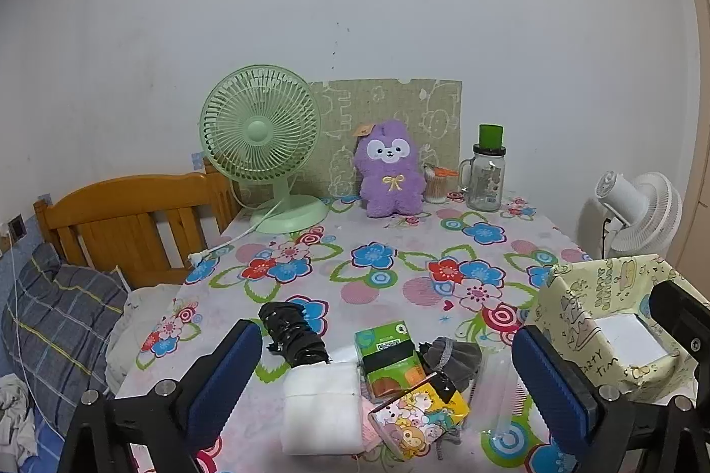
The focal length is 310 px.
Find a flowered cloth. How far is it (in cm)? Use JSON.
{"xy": [381, 265], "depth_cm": 48.9}
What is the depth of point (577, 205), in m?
0.85
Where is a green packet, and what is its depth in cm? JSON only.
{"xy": [387, 357], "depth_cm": 28.3}
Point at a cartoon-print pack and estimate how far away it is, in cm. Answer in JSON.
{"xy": [422, 417], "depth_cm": 22.4}
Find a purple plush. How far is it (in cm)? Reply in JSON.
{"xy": [390, 170], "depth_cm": 63.5}
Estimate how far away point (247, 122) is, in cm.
45.6
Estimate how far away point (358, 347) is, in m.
0.29
